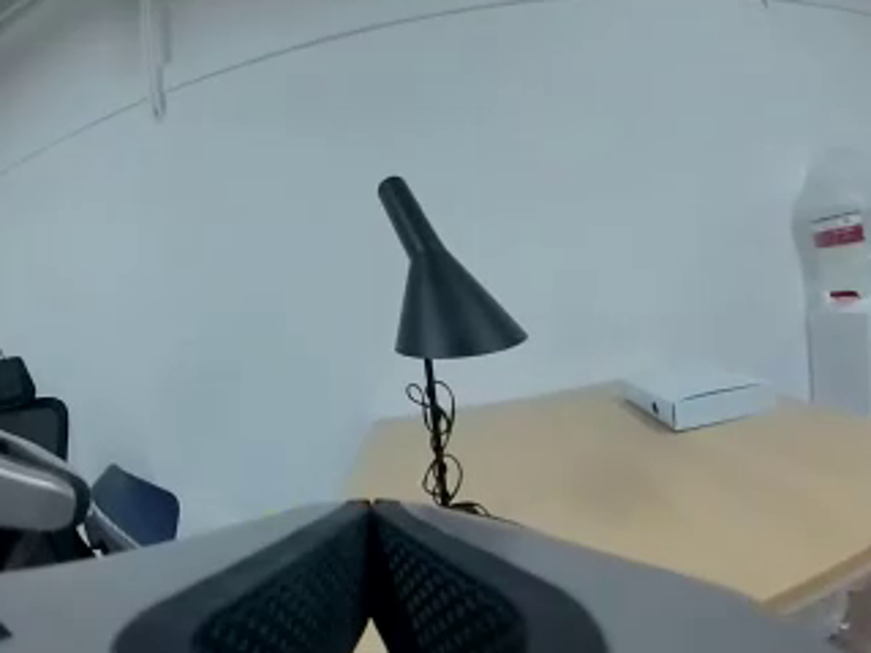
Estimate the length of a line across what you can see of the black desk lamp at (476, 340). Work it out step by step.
True size ≈ 13.4 cm
Endpoints: (396, 349), (523, 336)
Size in the image = √((523 − 396)² + (349 − 336)²) = 128 px
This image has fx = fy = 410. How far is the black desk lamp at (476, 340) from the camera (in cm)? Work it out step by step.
Distance = focal length × true size / size in the image = 410 × 13.4 / 128 = 42.9 cm
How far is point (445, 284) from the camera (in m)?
0.448
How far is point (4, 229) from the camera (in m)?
1.608
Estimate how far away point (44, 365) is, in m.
1.552
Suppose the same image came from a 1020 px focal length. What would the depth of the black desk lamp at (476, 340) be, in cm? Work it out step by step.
Distance = focal length × true size / size in the image = 1020 × 13.4 / 128 = 106.8 cm
